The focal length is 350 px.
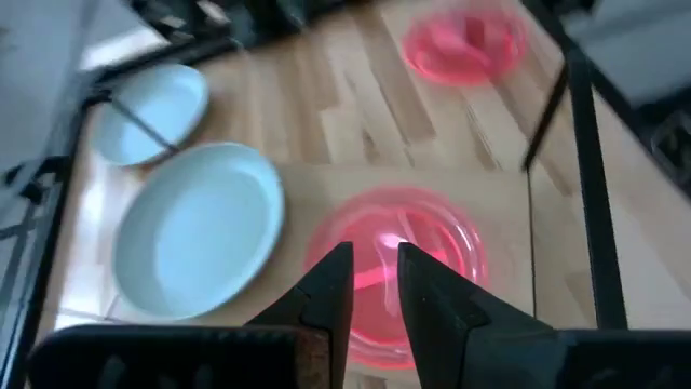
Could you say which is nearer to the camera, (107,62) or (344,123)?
(344,123)

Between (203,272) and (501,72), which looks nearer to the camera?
(203,272)

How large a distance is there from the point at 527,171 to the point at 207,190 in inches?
13.97

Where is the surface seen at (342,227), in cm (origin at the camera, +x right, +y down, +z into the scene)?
(-0.5, 3.0, 35.0)

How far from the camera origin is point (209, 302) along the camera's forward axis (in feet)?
1.052

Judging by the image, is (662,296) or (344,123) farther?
(344,123)

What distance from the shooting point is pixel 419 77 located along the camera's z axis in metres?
0.489

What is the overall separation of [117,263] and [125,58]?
49.3 centimetres

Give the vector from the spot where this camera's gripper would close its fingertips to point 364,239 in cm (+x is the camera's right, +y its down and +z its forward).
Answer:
(0.6, 2.1, 23.1)

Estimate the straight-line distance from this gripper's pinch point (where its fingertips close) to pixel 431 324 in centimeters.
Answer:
3.7

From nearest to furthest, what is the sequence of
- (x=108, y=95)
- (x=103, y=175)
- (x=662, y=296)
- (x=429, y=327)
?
(x=429, y=327), (x=662, y=296), (x=103, y=175), (x=108, y=95)

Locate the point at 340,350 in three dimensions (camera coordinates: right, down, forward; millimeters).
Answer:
(-1, 28, 65)

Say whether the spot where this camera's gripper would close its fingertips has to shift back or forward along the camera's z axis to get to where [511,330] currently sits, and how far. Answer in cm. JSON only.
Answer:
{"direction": "back", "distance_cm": 5.3}

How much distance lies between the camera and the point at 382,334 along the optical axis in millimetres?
284

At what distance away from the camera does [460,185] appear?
0.347m

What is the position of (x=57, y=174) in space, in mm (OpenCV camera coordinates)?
(-457, -36, 545)

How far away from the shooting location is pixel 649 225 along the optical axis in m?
0.329

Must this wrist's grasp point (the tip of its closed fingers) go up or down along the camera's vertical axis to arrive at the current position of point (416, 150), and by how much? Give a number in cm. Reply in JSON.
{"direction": "up", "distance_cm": 7.7}

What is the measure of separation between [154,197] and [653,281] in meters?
0.506

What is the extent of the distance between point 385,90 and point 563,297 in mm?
332

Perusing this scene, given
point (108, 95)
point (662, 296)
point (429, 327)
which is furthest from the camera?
point (108, 95)

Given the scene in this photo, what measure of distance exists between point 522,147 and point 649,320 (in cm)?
20.1

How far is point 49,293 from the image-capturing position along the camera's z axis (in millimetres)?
462

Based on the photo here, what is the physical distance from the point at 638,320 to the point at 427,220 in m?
0.197

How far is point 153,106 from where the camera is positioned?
59.5 centimetres

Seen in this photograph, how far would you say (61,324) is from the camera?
1.425ft

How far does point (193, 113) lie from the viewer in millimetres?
553
